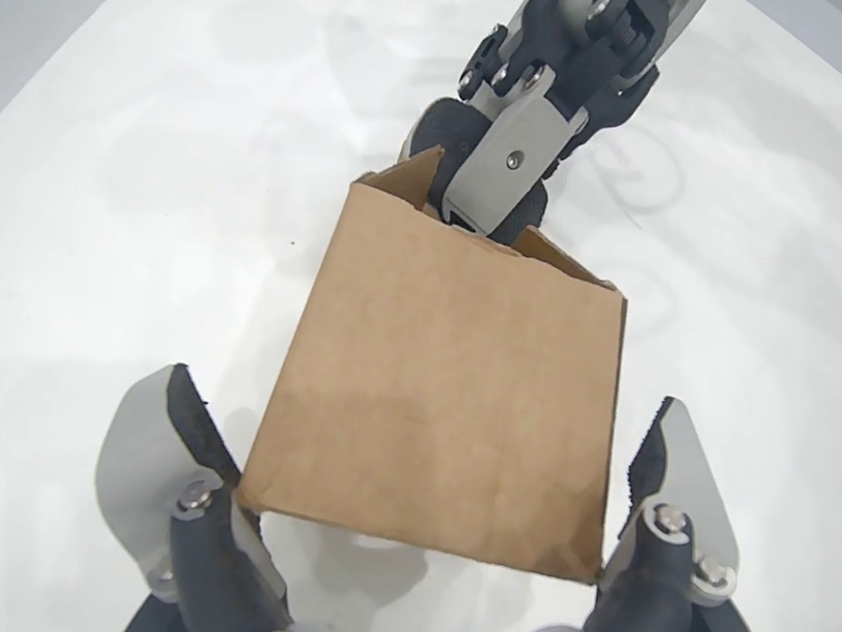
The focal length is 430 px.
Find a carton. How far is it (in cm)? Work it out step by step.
Location: (445, 400)
Endpoints: (300, 321), (617, 393)
Apparent size = sqrt((617 - 300)^2 + (393 - 321)^2) = 325 px
Actual size ≈ 8.2 cm
Depth = focal length * actual size / apparent size = 430 * 8.2 / 325 = 10.8 cm
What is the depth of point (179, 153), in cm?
18.1
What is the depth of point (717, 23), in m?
0.355
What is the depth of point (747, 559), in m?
0.207
